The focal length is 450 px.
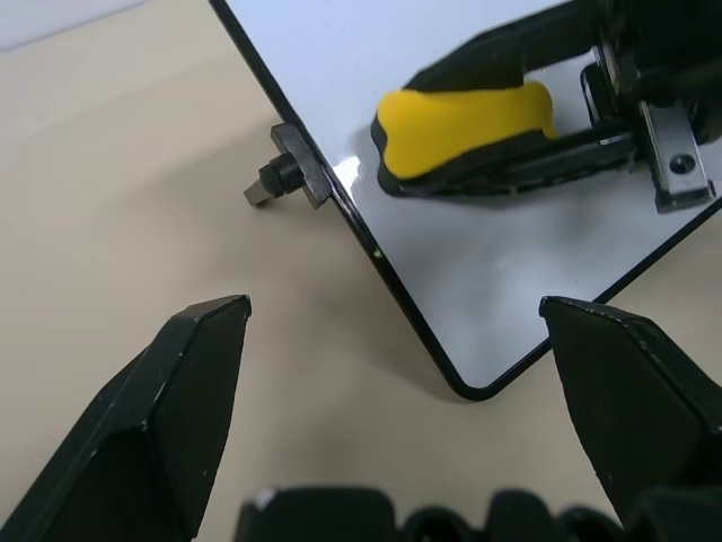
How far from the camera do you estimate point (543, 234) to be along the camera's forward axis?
165mm

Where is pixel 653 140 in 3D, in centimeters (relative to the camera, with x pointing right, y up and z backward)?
(8.7, 3.9, -13.1)

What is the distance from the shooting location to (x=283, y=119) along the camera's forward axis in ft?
0.480

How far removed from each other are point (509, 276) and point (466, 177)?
40mm

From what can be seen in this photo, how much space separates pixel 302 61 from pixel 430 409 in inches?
5.22

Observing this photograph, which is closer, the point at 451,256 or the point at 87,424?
the point at 87,424

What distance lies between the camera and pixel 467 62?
0.148 metres

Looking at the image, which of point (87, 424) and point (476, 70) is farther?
point (476, 70)

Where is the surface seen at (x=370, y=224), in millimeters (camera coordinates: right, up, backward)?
(3, 16, -151)

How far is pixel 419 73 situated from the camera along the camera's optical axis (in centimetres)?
15.4

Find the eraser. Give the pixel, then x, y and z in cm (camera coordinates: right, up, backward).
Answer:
(464, 117), at (3.5, 5.3, -15.2)

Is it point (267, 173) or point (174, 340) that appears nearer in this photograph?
point (174, 340)

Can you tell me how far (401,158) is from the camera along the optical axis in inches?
5.81

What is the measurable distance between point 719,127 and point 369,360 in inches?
5.45

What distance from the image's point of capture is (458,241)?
0.517 feet

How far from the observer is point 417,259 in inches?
6.05

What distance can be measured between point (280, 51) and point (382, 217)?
0.065 metres

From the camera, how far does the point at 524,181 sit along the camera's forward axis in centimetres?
14.9
